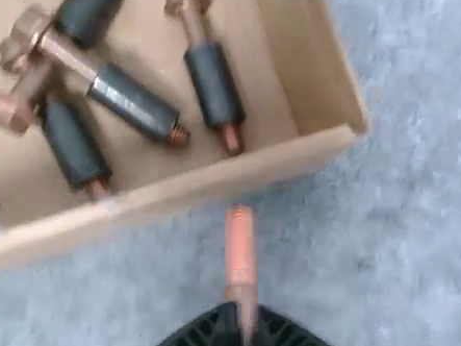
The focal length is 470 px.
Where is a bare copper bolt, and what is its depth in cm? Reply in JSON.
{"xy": [187, 2], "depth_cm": 20.1}
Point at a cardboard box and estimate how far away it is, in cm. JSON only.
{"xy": [306, 110], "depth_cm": 20.1}
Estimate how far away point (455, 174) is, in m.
0.228
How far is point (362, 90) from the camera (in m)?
0.225
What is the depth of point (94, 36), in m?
0.197
